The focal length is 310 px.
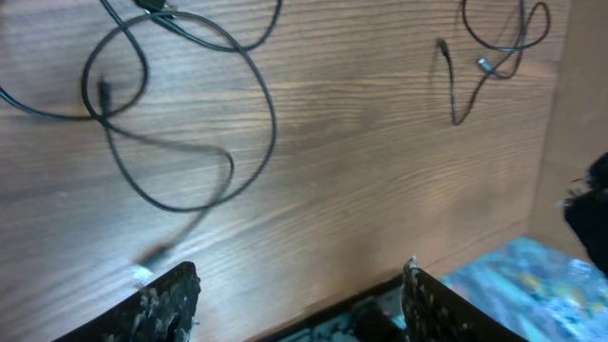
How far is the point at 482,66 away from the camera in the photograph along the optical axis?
54.3 cm

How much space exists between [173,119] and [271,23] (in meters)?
0.155

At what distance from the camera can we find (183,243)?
14.60 inches

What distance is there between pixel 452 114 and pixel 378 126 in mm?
167

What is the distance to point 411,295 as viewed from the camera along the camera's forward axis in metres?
0.089

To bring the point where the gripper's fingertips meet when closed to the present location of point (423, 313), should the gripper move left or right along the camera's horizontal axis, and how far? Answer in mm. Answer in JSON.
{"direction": "right", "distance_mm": 32}

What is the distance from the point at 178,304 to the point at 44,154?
0.297 m

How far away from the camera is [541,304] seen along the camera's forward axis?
77.1 centimetres

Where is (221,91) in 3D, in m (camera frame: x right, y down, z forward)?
(-0.093, -0.090, 0.346)

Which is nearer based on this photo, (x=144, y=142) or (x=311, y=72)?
(x=144, y=142)

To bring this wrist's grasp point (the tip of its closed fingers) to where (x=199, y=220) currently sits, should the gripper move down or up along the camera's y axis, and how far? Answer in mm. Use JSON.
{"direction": "down", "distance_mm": 26}

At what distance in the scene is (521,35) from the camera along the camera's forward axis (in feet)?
1.884

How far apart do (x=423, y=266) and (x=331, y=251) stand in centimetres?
24.1

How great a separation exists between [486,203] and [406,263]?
242 mm

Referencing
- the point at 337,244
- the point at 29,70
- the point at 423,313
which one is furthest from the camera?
the point at 337,244

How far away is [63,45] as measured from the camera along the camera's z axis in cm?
27.1

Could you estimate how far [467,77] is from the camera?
0.532m

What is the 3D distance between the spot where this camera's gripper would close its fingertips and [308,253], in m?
0.381

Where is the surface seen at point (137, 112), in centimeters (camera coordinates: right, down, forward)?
(-17.1, -6.0, 31.2)

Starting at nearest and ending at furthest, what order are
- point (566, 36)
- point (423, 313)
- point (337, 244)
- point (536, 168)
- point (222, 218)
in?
point (423, 313) < point (222, 218) < point (337, 244) < point (566, 36) < point (536, 168)

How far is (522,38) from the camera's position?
1.895 ft

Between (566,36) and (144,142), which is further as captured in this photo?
(566,36)

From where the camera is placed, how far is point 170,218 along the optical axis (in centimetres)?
35.6

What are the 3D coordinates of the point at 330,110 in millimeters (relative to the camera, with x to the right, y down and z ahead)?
(34, -83, 419)

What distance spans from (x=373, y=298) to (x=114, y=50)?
20.53 inches

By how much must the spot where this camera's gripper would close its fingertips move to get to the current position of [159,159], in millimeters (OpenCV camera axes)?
(-157, -47, 238)

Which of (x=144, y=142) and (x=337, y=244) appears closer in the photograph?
(x=144, y=142)
